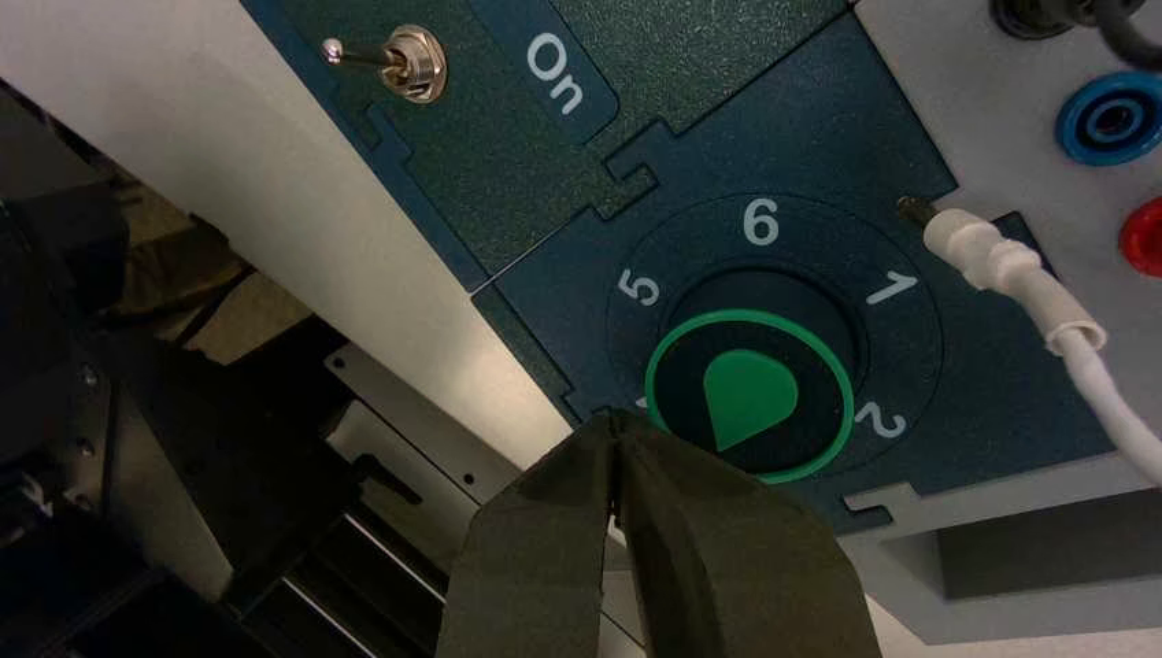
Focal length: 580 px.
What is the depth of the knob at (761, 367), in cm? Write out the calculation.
True size ~ 3.8 cm
Edges: (670, 322), (853, 414)
Apparent size = sqrt((853 - 670)**2 + (414 - 322)**2) = 205 px
Depth = focal length * true size / apparent size = 580 * 3.8 / 205 = 10.8 cm
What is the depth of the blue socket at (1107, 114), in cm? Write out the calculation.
True size ~ 1.4 cm
Edges: (1107, 74), (1107, 166)
Apparent size = 166 - 74 = 92 px
Depth = focal length * true size / apparent size = 580 * 1.4 / 92 = 8.8 cm
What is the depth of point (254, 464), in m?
0.324
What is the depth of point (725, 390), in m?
0.118
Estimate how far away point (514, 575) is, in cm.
7.1
